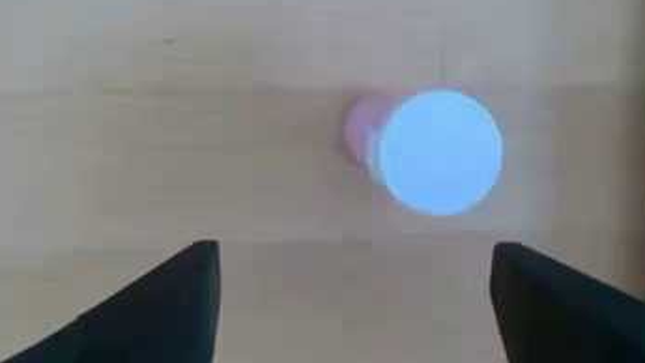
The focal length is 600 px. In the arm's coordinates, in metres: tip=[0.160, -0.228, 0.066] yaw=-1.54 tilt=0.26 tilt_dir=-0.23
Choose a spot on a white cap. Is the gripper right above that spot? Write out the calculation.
White cap: pixel (438, 141)
Going straight down, the gripper lands at: (327, 189)
Offset right in the image ≈ 0.019 m
Offset up in the image ≈ 0.019 m
Image right, in the arm's axes = (cos(yaw), sin(yaw)) = (cos(-1.54), sin(-1.54)) = (0.031, -1.000)
Image up, in the arm's axes = (-sin(yaw), cos(yaw)) = (1.000, 0.031)
Move = offset right * image right + offset up * image up = 0.019 * (0.031, -1.000) + 0.019 * (1.000, 0.031) = (0.020, -0.018) m
Target = tip + move = (0.160, -0.228) + (0.020, -0.018) = (0.180, -0.246) m
Distance to move = sqrt(0.020^2 + (-0.018)^2) = 0.027 m
Lined up (within 0.02 m)? 0.027 >= 0.02, so no
